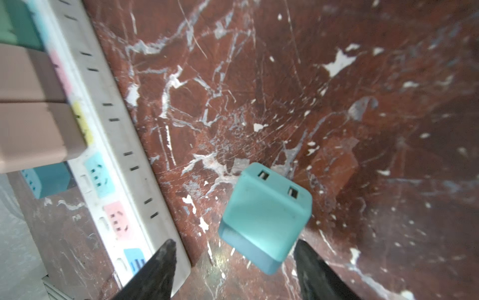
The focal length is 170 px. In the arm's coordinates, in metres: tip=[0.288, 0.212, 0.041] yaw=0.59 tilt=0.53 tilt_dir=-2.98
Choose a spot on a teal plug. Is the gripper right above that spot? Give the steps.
Teal plug: pixel (267, 215)
Going straight down, the gripper lands at: (236, 240)
Error right in the picture ~ 0.017 m
Error up in the picture ~ 0.020 m
Picture right, in the arm's axes = (cos(yaw), sin(yaw)) = (cos(0.59), sin(0.59)) = (0.831, 0.556)
Picture up, in the arm's axes = (-sin(yaw), cos(yaw)) = (-0.556, 0.831)
Move = error right * picture right + error up * picture up = 0.017 * (0.831, 0.556) + 0.020 * (-0.556, 0.831) = (0.003, 0.026) m
Goal = tip + move = (0.288, 0.212) + (0.003, 0.026) = (0.291, 0.238) m
Distance to move = sqrt(0.003**2 + 0.026**2) = 0.026 m
Lined up (within 0.02 m)? 0.026 >= 0.02, so no
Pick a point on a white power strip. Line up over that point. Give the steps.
White power strip: pixel (113, 175)
Going straight down, the gripper lands at: (236, 240)
Error right in the picture ~ -0.109 m
Error up in the picture ~ 0.020 m
Picture right, in the arm's axes = (cos(yaw), sin(yaw)) = (cos(0.59), sin(0.59)) = (0.831, 0.556)
Picture up, in the arm's axes = (-sin(yaw), cos(yaw)) = (-0.556, 0.831)
Move = error right * picture right + error up * picture up = -0.109 * (0.831, 0.556) + 0.020 * (-0.556, 0.831) = (-0.102, -0.044) m
Goal = tip + move = (0.288, 0.212) + (-0.102, -0.044) = (0.186, 0.168) m
Distance to move = sqrt((-0.102)**2 + (-0.044)**2) = 0.111 m
Lined up before the move (within 0.02 m)? 0.111 >= 0.02, so no
